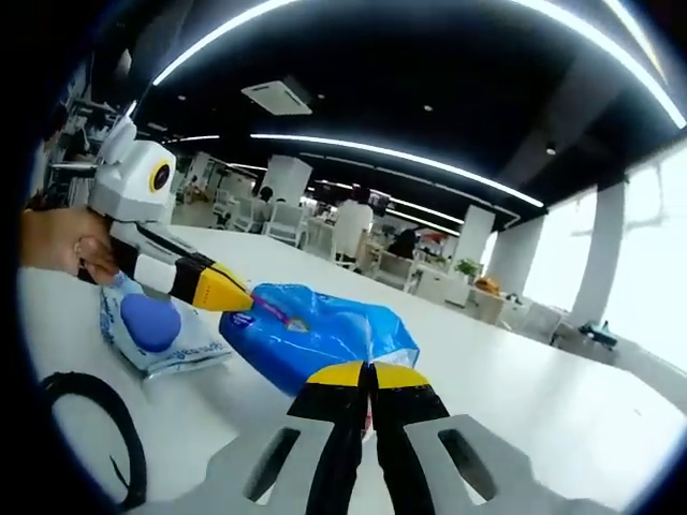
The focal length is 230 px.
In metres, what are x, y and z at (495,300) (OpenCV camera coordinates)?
(1.685, 0.509, 2.555)

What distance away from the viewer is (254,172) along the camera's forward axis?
14.895 ft

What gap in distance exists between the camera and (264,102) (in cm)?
277.0

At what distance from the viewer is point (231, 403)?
14.8 cm

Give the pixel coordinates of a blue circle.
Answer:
(156, 327)

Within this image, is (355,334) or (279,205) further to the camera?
(279,205)

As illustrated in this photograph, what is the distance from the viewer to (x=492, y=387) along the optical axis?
1.048ft

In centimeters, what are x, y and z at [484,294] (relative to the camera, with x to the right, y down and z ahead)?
(157.1, 43.3, 266.0)

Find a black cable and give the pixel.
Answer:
[102, 429]

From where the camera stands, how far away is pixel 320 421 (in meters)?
0.060

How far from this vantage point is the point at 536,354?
57.9cm

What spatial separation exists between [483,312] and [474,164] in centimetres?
240.0

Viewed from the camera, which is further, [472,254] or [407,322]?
[472,254]

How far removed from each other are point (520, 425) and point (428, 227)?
4.784 metres

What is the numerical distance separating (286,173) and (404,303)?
15.191ft

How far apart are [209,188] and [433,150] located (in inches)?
189.26

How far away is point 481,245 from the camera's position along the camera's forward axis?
4.557 meters

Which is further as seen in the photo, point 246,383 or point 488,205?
point 488,205

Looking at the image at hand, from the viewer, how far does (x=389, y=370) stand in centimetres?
10.3
